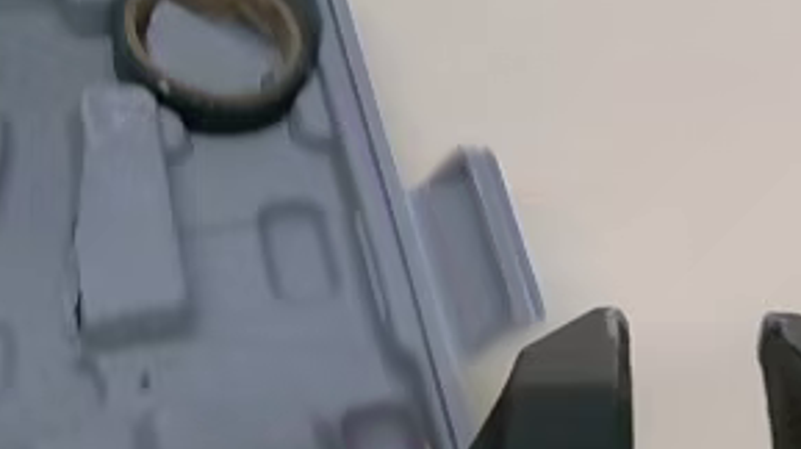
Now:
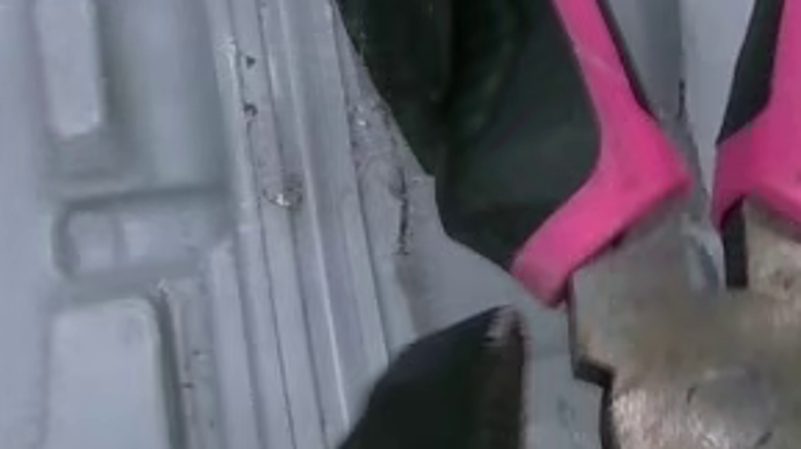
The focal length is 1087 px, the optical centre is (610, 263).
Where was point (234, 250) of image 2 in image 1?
out of view
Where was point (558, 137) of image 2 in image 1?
moved
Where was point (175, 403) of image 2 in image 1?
out of view
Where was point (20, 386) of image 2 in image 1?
out of view
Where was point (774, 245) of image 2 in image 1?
moved
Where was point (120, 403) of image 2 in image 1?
out of view
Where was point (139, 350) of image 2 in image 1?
out of view
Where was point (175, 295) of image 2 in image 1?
out of view
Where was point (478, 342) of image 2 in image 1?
on the gripper
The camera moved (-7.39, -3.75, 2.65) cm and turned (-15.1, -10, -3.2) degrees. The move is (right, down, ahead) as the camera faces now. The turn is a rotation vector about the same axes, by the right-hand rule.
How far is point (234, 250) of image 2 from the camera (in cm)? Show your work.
In image 1: out of view, so can't triangulate
Estimated depth ≈ 15.8 cm
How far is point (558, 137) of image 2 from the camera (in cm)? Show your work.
In image 1: it moved, so can't triangulate
Estimated depth ≈ 9.1 cm
